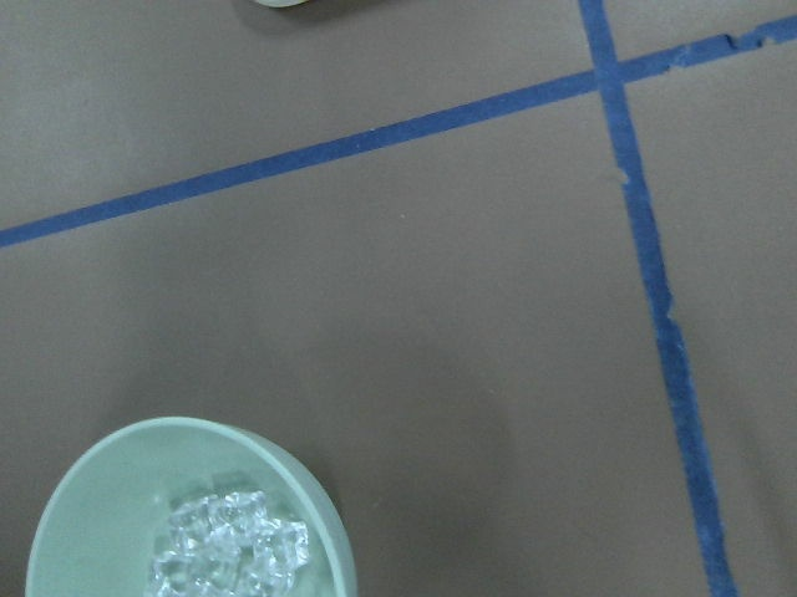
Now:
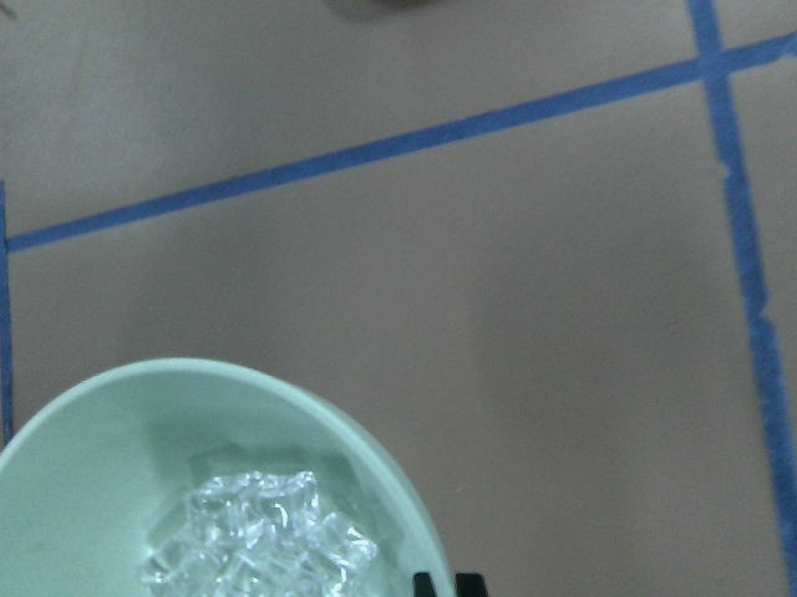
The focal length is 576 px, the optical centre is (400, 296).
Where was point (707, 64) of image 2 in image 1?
[603, 75]
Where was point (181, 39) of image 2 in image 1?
[99, 54]
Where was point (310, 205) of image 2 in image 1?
[224, 217]
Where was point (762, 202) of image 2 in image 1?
[660, 206]
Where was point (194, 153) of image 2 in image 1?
[109, 167]
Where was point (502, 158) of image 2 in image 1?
[412, 168]
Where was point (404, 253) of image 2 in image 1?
[316, 263]
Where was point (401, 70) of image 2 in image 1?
[314, 83]
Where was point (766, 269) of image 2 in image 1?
[665, 272]
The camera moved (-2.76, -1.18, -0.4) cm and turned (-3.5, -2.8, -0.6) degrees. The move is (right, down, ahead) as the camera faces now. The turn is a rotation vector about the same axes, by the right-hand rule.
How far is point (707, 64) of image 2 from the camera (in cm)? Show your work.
In image 1: (603, 75)
Lens distortion: small
With the camera's turn undone = (603, 75) rotated by (3.5, 2.8, 0.6) degrees = (644, 31)
Parallax in x = 644 − 707 = -63 px
Pixels from centre = 644 − 400 = 244 px
Depth = (focal length × move right − pixels from centre × move ahead) ÷ parallax = (576 × (-2.76) − 244 × (-0.4)) ÷ (-63) = (-1589.76 − (-97.6)) ÷ (-63) = -1492.16 ÷ (-63) = 23.7 cm
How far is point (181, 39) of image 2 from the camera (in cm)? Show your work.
In image 1: (99, 54)
Lens distortion: small
With the camera's turn undone = (99, 54) rotated by (3.5, 2.8, 0.6) degrees = (129, 15)
Parallax in x = 129 − 181 = -52 px
Pixels from centre = 129 − 400 = -271 px
Depth = (focal length × move right − pixels from centre × move ahead) ÷ parallax = (576 × (-2.76) − (-271) × (-0.4)) ÷ (-52) = (-1589.76 − 108.4) ÷ (-52) = -1698.16 ÷ (-52) = 32.7 cm
